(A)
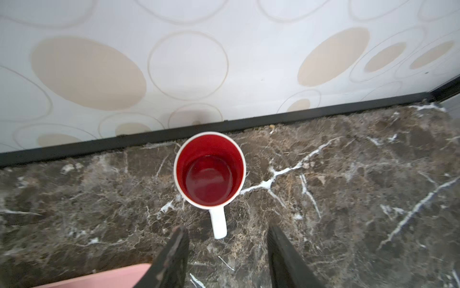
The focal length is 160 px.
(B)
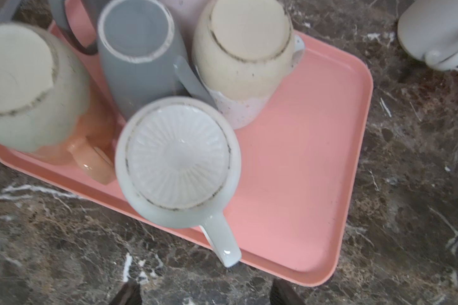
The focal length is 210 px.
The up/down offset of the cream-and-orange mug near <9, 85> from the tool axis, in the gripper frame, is 7.4 cm up.
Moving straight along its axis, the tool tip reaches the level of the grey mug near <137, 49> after 10.5 cm.
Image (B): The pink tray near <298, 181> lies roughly 19.2 cm from the fingertips.
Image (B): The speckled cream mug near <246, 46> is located 16.0 cm from the end effector's fingertips.
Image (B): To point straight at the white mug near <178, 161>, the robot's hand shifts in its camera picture up.
